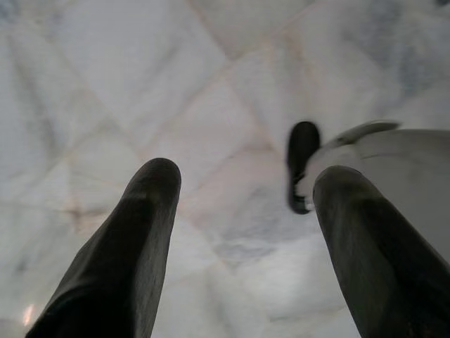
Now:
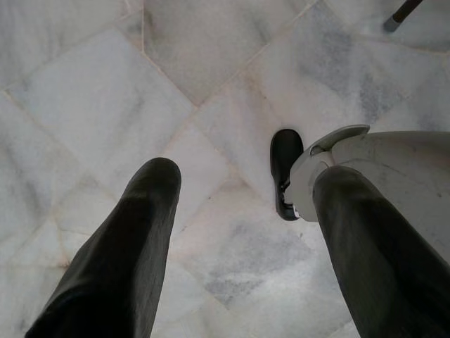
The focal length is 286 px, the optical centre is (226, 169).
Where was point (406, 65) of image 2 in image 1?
out of view
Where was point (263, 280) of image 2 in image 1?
[275, 249]
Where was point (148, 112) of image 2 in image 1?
[180, 60]
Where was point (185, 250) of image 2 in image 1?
[198, 208]
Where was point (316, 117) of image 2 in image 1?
[352, 86]
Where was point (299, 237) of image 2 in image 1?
hidden
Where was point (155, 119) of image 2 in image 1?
[186, 68]
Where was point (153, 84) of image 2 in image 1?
[189, 32]
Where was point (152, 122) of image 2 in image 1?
[183, 72]
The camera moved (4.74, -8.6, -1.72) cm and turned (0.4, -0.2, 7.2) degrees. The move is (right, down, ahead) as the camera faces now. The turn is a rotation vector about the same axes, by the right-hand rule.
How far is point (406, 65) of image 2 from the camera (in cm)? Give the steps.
Same point in image 1: out of view, so can't triangulate
Depth by eye ≈ 55.1 cm
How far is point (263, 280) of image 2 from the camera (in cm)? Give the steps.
Same point in image 1: (275, 249)
Lens distortion: small
Corrected for the turn = (275, 249) rotated by (-0.4, 0.2, -7.2) degrees = (286, 244)
Disparity in y = 244 - 280 = -36 px
Pixels from centre = 244 - 169 = 75 px
Depth = (focal length * move down - pixels from centre * move ahead) / disparity = (286 * (-8.6) - 75 * (-1.72)) / (-36) = (-2459.6 - (-129)) / (-36) = -2330.6 / (-36) = 64.7 cm
